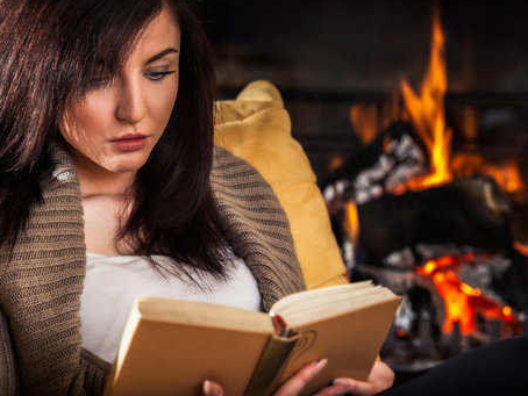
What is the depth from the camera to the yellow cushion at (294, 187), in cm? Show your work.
Opposite edges: (248, 83), (336, 285)
Actual size across the line of sight ≈ 39.4 cm
Size in the image = √((336 - 248)² + (285 - 83)²) = 220 px
Focal length ≈ 770 px
Distance = focal length · actual size / size in the image = 770 · 39.4 / 220 = 137.9 cm
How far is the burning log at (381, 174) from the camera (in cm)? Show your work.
Opposite edges: (325, 202), (422, 142)
Actual size across the line of sight ≈ 32.6 cm
Size in the image = √((422 - 325)² + (202 - 142)²) = 114 px
Distance = focal length · actual size / size in the image = 770 · 32.6 / 114 = 220.2 cm
